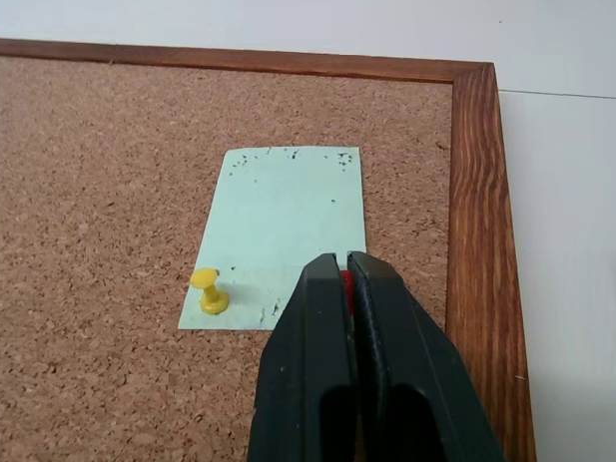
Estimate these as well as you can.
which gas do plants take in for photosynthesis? Plants take in carbon dioxide.
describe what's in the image A dark gripper reaches over a wood-framed cork board that has a pale green piece of paper and a yellow pushpin on it, with something red partly hidden between the fingers.
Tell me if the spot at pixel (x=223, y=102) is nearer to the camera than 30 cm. Yes.
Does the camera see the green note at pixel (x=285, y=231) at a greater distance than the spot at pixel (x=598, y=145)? No.
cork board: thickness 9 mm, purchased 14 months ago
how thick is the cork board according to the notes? It's 9 mm thick.
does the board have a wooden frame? Yes, it has a brown wooden frame.
